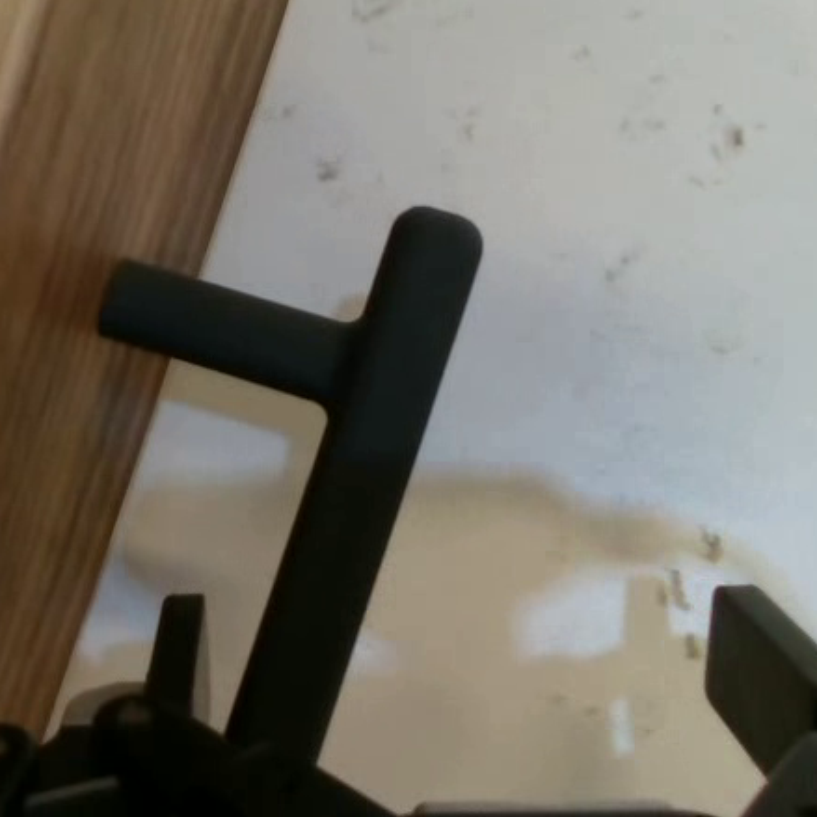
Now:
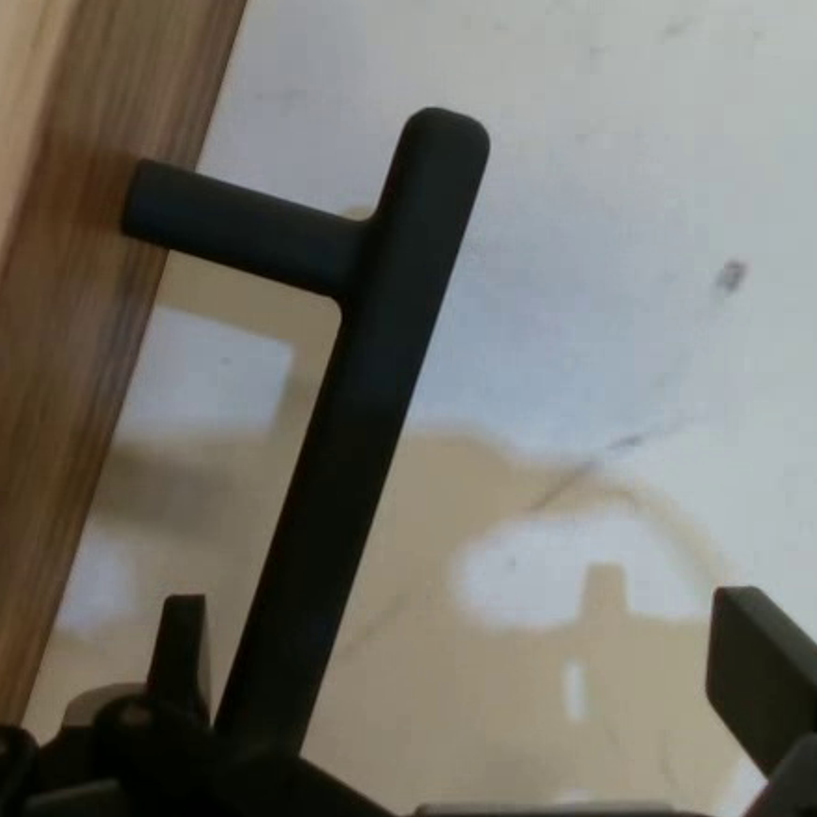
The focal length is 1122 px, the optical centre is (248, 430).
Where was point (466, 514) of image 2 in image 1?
out of view
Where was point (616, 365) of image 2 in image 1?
out of view
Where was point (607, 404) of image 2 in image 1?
out of view
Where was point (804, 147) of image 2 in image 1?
out of view
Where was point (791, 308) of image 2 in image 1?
out of view
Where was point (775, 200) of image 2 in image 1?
out of view
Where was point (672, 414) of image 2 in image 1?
out of view
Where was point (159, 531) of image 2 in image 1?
out of view
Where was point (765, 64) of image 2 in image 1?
out of view
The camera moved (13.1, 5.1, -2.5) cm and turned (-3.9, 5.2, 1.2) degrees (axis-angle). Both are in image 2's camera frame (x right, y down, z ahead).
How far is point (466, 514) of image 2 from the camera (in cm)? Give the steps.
Match in image 1: out of view, so can't triangulate
Depth ≈ 25.1 cm
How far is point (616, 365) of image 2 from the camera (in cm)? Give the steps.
Match in image 1: out of view, so can't triangulate
Depth ≈ 25.0 cm
